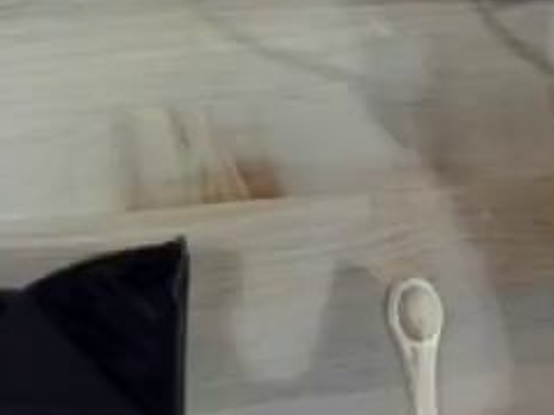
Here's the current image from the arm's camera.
### what is distance between the spot at pixel (x=402, y=177) and the spoon located at (x=418, y=374)
(Unit: millimeters)
93 mm

### Please report the distance between the lens and the spot at pixel (x=144, y=70). (Unit: millimeters)
385 mm

### What is the Euclidean distance between the spot at pixel (x=441, y=413) and the spot at pixel (x=323, y=260)? (Unit: millimeters)
90 mm

